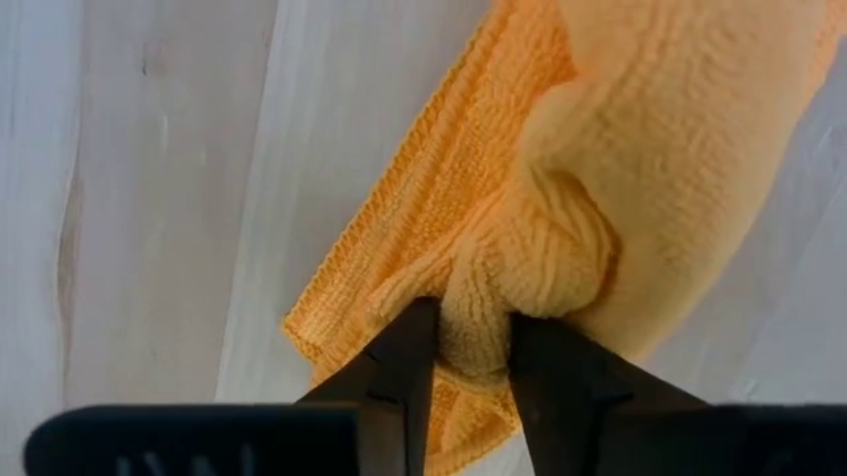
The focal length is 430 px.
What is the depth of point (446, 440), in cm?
11.1
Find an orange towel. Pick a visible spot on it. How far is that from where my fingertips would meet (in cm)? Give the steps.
Where the fingertips would meet: at (466, 317), depth ≈ 11.0 cm
Orange towel: at (563, 204), depth ≈ 9.0 cm
Forward = object depth - fingertip depth = 9.0 - 11.0 = -2.0 cm
Right of the fingertips ≈ 1.9 cm
Down from the fingertips ≈ -2.7 cm
Straight-line distance = √(forward² + right² + down²) = √((-2.0)² + 1.9² + (-2.7)²) = 3.9 cm
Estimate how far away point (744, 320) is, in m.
0.10
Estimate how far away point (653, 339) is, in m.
0.10
